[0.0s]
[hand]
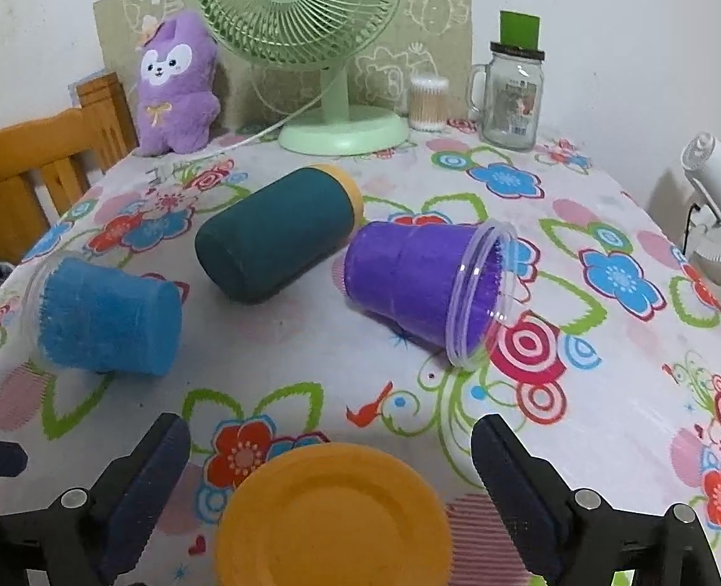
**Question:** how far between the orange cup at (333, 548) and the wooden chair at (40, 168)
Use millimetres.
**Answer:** 831

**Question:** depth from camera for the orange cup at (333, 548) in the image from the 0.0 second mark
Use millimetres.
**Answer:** 71

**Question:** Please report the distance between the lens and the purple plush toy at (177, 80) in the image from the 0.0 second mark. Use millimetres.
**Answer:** 429

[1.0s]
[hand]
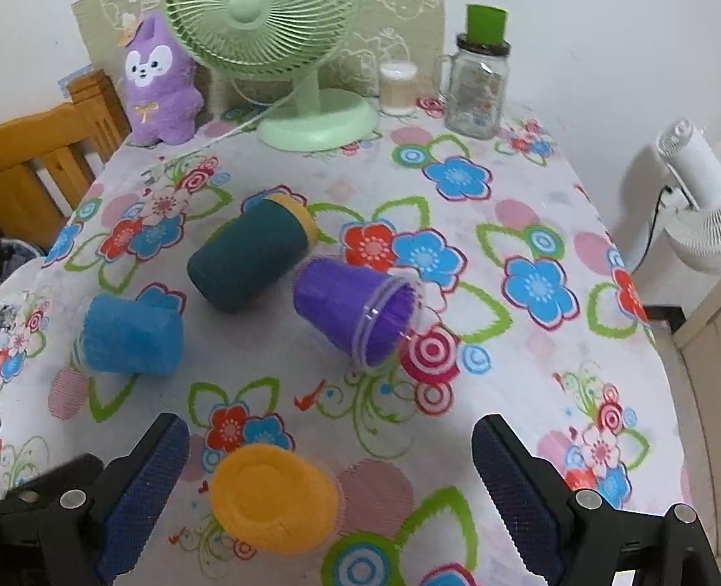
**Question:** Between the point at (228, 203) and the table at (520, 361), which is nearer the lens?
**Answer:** table at (520, 361)

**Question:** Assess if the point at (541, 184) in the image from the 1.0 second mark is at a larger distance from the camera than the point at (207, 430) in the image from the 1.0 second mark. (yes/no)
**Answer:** yes

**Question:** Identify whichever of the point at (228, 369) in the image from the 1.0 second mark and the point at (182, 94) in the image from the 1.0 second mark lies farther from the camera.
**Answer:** point at (182, 94) in the image from the 1.0 second mark

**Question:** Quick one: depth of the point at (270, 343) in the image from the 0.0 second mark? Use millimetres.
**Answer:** 220

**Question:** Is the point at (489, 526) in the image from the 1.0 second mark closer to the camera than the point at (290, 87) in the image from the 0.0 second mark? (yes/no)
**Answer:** yes

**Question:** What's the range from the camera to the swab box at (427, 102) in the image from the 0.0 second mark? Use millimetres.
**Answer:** 482

